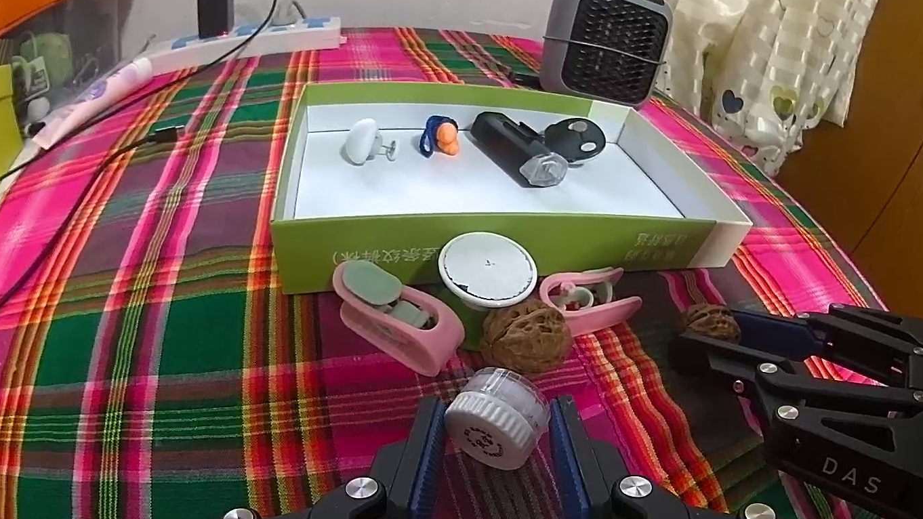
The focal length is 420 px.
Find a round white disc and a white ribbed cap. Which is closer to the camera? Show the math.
Round white disc: at (488, 270), depth ≈ 14.1 cm
White ribbed cap: at (498, 428), depth ≈ 10.7 cm
Compare the depths: 10.7 < 14.1
Answer: white ribbed cap
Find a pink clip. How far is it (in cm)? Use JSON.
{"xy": [398, 315], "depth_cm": 13.8}
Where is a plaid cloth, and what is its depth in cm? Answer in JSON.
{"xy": [156, 383], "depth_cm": 11.3}
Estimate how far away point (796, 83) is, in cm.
63.1
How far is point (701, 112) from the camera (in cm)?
73.5
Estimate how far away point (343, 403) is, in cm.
12.9
